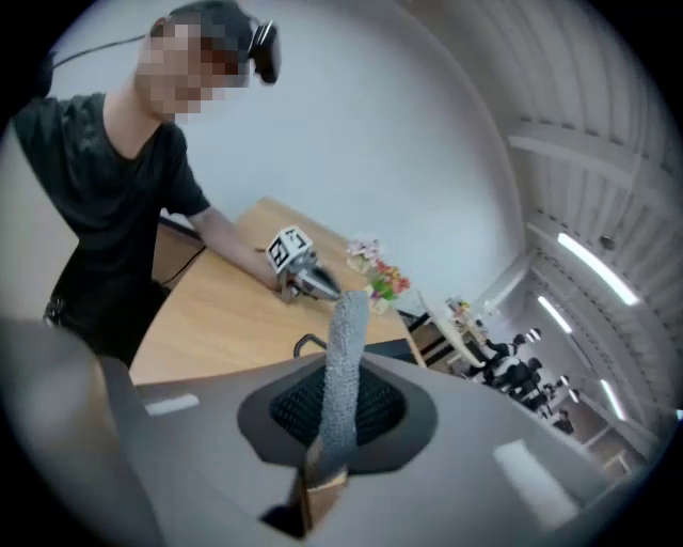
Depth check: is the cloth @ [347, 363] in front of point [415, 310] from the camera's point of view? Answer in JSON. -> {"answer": true}
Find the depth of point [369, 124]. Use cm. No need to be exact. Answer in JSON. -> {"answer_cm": 103}
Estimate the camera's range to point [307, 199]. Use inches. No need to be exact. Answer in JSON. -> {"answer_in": 53}
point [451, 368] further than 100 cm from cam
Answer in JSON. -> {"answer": true}
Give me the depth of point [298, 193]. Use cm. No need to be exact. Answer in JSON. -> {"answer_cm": 130}
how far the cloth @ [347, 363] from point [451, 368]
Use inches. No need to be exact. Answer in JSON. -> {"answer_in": 135}
